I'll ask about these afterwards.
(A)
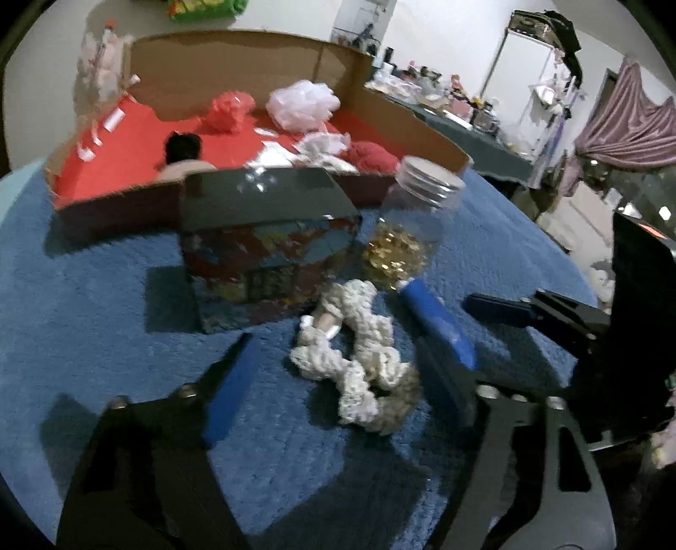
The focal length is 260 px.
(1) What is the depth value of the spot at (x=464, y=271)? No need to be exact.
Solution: That's 8 inches.
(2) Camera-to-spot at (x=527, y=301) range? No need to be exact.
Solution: I'd estimate 6 inches.
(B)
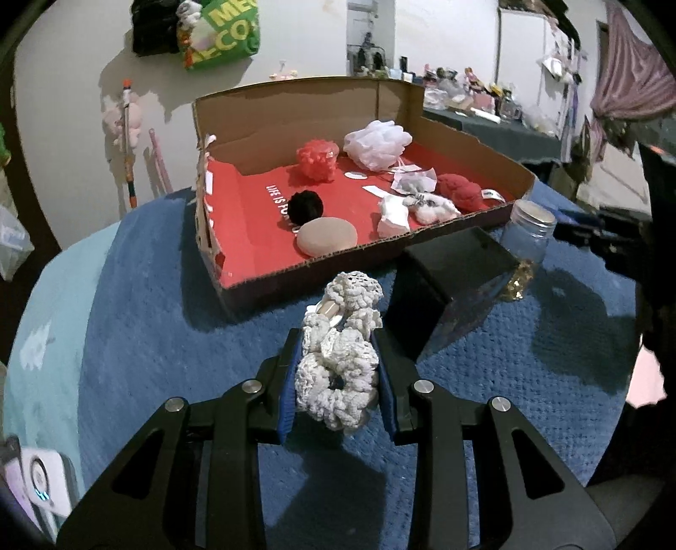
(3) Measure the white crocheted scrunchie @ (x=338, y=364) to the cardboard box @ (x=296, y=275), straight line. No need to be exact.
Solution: About 3 inches, straight-line.
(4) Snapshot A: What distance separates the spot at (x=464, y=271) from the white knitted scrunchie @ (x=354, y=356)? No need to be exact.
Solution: Roughly 5 inches in a straight line.
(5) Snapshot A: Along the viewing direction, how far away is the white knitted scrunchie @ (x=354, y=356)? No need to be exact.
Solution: Roughly 5 inches.
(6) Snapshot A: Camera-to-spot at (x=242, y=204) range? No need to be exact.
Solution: 3 inches, roughly.
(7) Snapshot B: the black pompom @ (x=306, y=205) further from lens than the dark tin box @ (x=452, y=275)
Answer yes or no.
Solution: Yes
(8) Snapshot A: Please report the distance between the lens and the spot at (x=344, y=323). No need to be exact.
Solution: Roughly 5 inches from the viewpoint.
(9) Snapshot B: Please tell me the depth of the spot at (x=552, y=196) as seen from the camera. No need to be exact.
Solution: That's 14 inches.
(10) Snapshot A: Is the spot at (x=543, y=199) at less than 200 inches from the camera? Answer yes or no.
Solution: Yes
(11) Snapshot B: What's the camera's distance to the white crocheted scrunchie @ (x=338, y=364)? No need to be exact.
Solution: 4 inches from the camera.
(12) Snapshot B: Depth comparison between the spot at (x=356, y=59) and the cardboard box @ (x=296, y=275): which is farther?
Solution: The spot at (x=356, y=59), it's more distant.
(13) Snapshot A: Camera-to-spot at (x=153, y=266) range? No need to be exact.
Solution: Its depth is about 5 inches.
